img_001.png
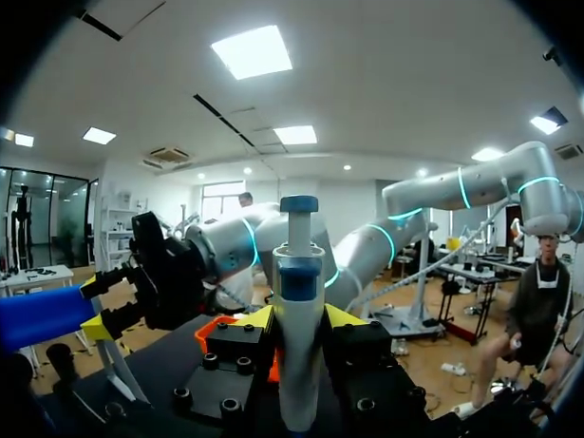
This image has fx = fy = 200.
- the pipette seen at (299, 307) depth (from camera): 0.09 m
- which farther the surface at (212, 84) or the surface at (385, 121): the surface at (385, 121)
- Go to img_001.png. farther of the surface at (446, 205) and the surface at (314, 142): the surface at (314, 142)
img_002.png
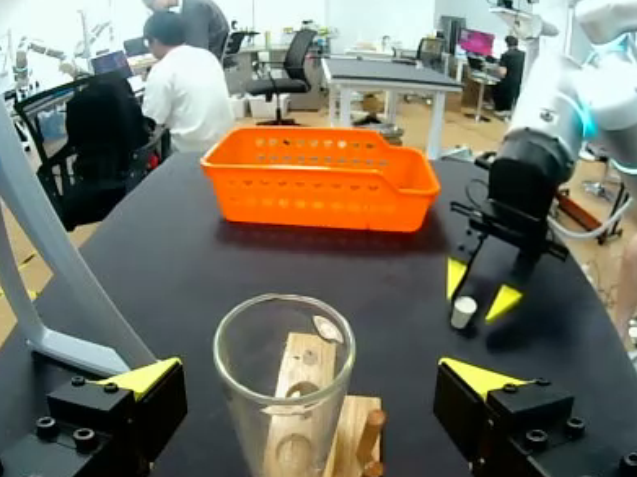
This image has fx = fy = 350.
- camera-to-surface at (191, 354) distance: 0.28 m
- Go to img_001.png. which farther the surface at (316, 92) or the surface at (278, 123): the surface at (278, 123)
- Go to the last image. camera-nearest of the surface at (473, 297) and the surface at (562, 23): the surface at (473, 297)
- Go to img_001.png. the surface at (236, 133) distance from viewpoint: 2.99 m
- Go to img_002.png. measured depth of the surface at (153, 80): 1.22 m
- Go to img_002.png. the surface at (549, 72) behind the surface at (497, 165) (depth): 0.04 m
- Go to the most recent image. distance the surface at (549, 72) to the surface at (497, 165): 0.20 m
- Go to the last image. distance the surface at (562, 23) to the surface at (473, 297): 6.23 m
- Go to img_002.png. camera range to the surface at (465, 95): 4.16 m
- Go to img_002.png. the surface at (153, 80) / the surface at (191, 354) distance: 1.33 m
